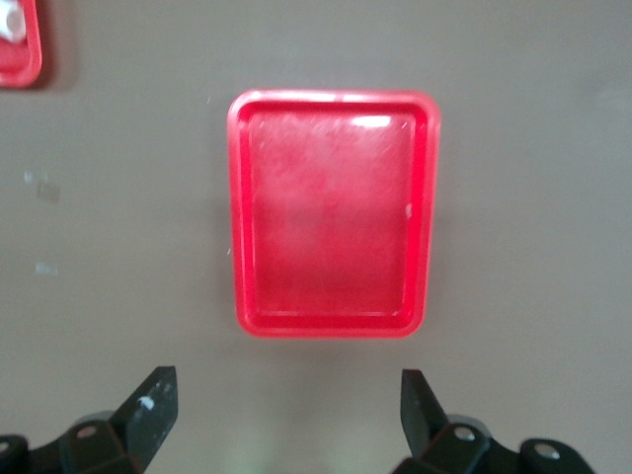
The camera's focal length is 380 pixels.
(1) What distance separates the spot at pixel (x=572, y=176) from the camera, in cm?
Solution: 52.4 centimeters.
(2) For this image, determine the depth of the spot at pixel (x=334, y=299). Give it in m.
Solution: 0.566 meters.
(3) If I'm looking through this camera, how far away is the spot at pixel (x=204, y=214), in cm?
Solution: 53.6 centimeters.
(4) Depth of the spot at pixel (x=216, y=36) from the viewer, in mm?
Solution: 481 millimeters.
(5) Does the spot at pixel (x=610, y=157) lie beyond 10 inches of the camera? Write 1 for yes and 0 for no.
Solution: 1
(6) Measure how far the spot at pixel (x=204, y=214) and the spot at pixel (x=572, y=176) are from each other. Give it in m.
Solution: 0.513 meters.
